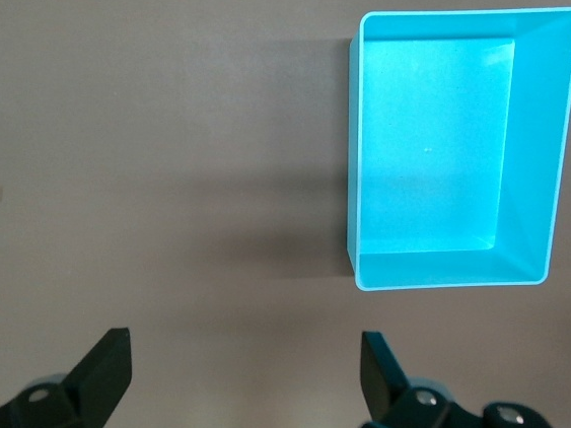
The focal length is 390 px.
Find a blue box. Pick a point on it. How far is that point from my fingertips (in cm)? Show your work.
Where the fingertips would meet: pixel (249, 341), depth: about 16.4 cm
Blue box: pixel (460, 94), depth: about 52.8 cm
Forward = object depth - fingertip depth = 52.8 - 16.4 = 36.4 cm
Right of the fingertips: about 26.2 cm
Down from the fingertips: about -20.0 cm
Straight-line distance = sqrt(forward^2 + right^2 + down^2) = sqrt(36.4^2 + 26.2^2 + (-20.0)^2) = 49.1 cm
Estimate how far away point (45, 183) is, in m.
0.546
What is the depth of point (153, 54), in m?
0.512
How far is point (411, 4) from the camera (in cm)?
50.4
